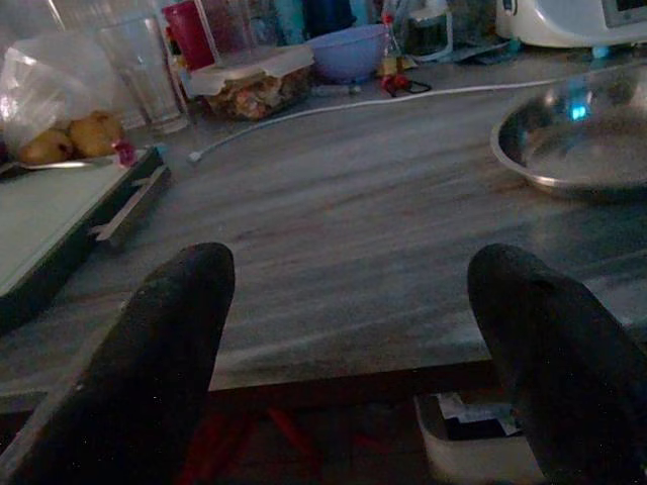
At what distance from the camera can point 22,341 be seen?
0.230 meters

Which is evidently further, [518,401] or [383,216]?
[383,216]

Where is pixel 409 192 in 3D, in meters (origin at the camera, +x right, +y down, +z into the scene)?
(0.057, -0.035, 0.277)

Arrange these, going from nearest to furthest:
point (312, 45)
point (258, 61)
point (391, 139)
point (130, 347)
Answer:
1. point (130, 347)
2. point (391, 139)
3. point (258, 61)
4. point (312, 45)

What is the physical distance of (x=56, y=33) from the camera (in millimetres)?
473

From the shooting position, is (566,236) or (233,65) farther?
(233,65)

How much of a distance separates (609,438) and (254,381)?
0.145 meters

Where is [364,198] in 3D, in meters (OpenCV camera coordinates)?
(0.027, -0.031, 0.283)

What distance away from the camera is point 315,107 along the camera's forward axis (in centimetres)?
50.6

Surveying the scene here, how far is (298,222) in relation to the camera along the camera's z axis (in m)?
0.276

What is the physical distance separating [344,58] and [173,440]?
56.4 cm

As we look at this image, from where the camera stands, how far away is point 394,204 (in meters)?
0.268

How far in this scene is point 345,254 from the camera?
0.234m

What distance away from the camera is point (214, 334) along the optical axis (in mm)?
87

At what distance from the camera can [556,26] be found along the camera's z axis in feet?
1.447

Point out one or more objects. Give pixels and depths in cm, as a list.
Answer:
- plate (576, 152): 26.8 cm

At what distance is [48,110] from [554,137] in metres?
0.489

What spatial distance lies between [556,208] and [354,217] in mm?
117
